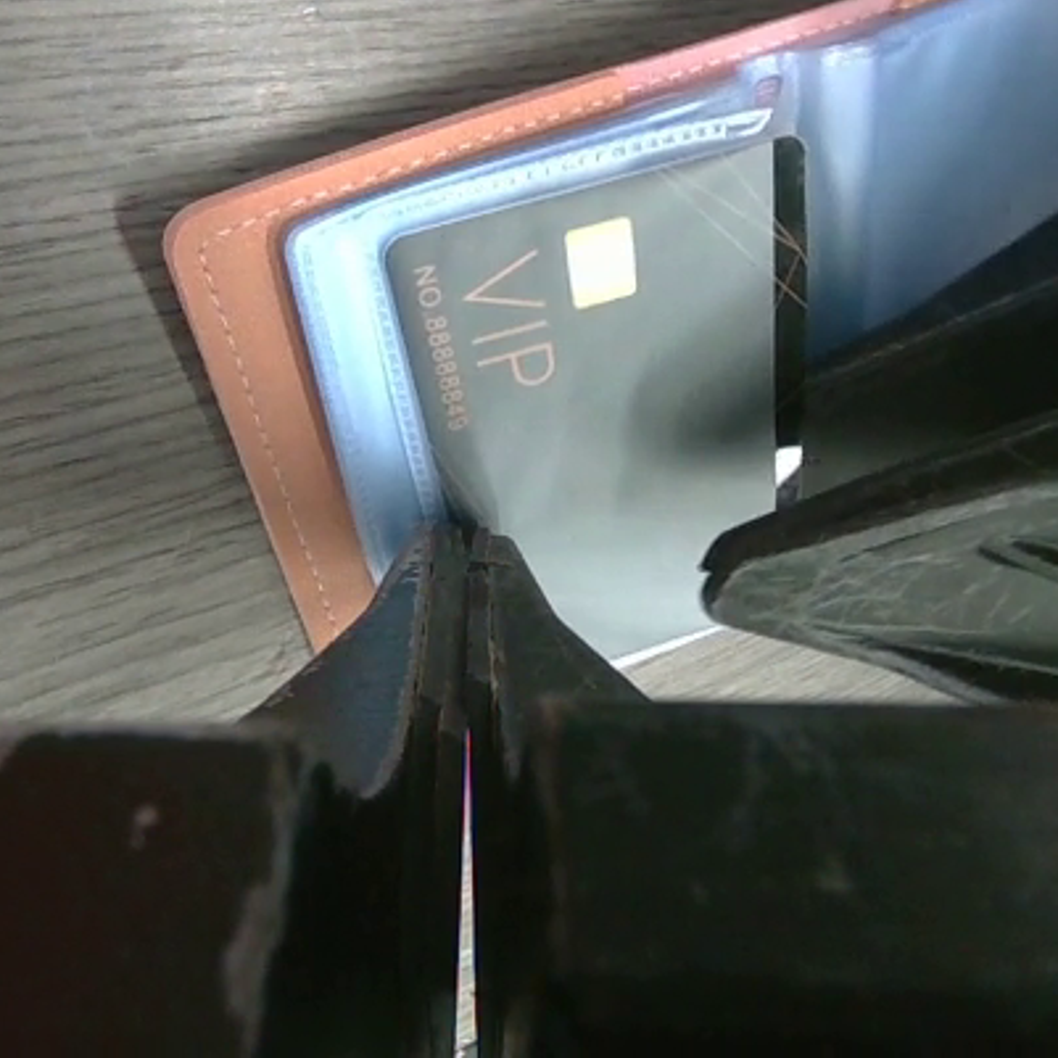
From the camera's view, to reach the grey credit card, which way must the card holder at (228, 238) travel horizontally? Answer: Right
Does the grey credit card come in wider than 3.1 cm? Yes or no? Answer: Yes
